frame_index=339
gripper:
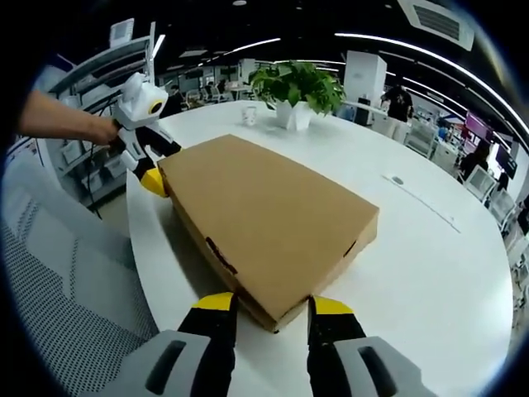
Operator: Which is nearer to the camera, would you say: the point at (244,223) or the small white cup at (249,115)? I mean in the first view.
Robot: the point at (244,223)
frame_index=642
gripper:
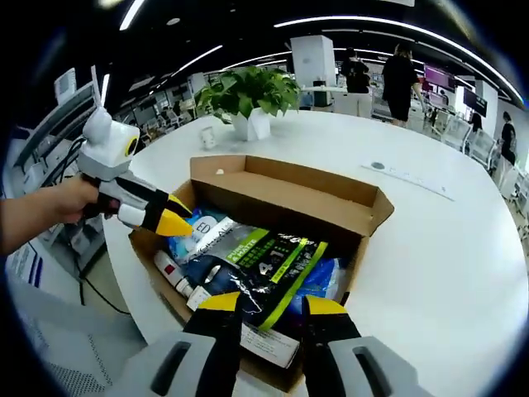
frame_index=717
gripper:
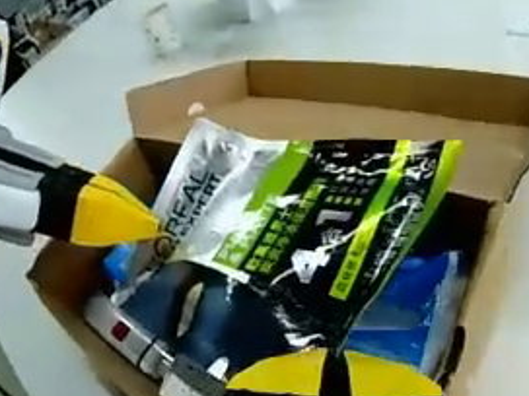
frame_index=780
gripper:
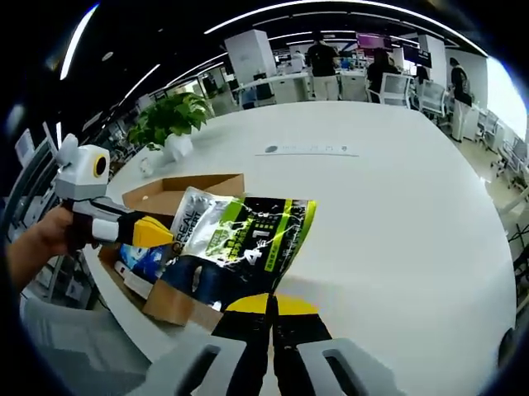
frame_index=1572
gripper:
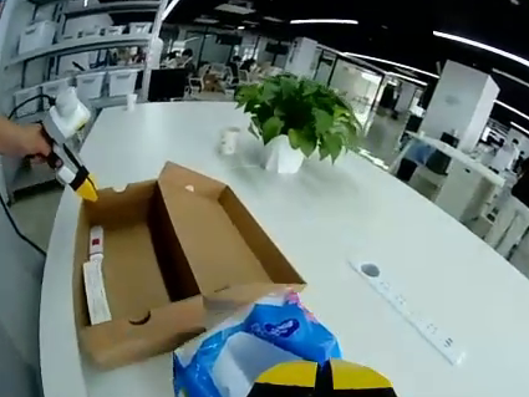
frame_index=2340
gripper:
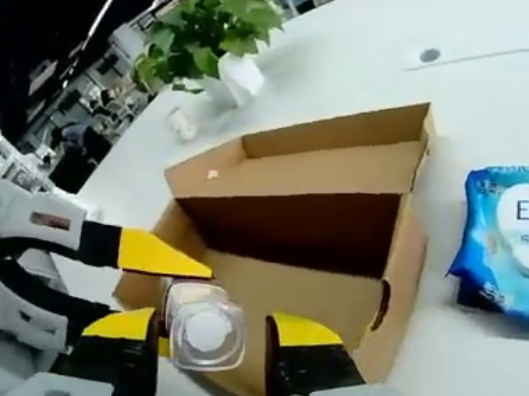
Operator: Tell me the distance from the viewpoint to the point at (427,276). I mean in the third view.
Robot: roughly 183 mm
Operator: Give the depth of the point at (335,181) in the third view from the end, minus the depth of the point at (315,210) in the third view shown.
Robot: 185 mm
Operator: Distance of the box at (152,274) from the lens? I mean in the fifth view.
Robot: roughly 384 mm
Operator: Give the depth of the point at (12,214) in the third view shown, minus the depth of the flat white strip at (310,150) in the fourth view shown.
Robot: -281 mm
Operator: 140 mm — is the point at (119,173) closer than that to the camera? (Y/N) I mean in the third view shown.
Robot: N
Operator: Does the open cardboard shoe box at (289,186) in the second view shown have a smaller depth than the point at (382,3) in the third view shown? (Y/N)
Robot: Y
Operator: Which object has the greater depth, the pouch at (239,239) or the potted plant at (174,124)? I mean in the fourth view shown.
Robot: the potted plant
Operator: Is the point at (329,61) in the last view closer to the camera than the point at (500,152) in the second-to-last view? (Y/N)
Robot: Y
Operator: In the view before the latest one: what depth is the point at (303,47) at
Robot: roughly 6095 mm
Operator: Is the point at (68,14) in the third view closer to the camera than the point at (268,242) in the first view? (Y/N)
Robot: N
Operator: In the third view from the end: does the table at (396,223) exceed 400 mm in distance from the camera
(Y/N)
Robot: N
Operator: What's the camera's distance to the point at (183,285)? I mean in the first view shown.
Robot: roughly 184 mm
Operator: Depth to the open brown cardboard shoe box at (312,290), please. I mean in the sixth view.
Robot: roughly 274 mm
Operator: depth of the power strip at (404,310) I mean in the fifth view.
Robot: roughly 386 mm
